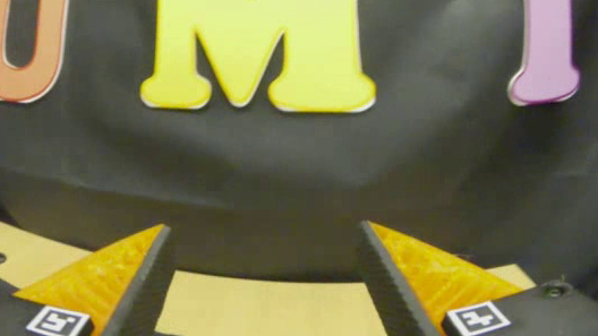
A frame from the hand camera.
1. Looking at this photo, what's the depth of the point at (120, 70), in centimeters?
56
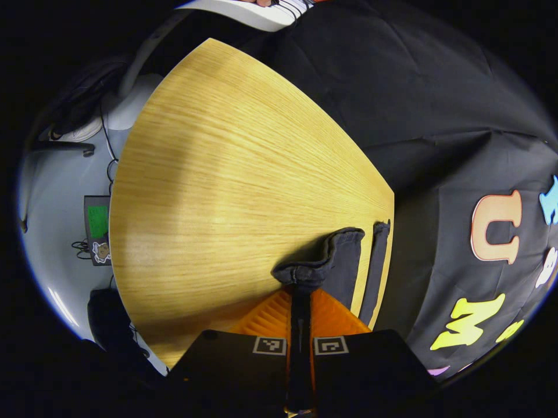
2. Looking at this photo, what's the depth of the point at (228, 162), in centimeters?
10
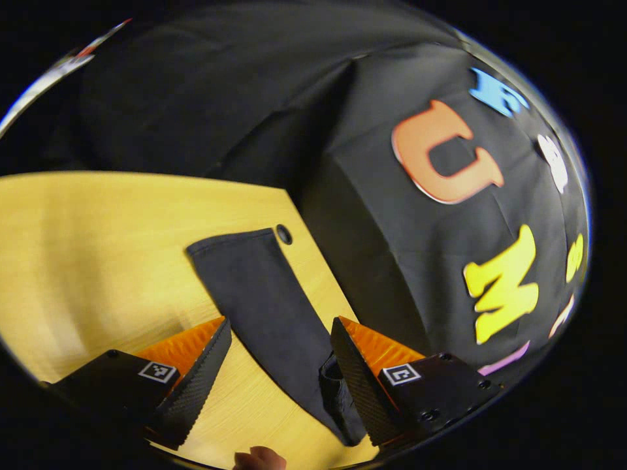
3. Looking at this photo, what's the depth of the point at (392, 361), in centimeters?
8
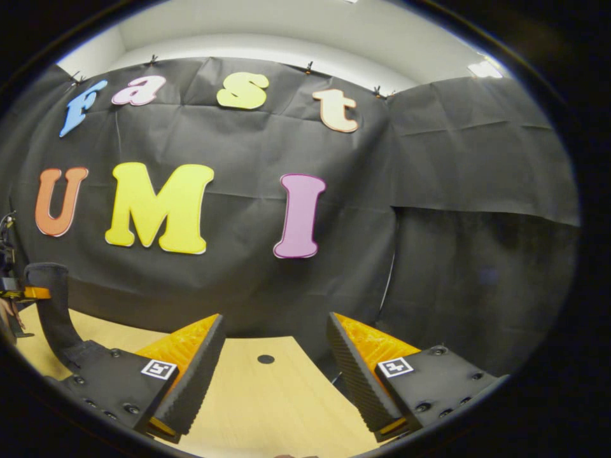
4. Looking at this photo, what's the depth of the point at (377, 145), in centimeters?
92
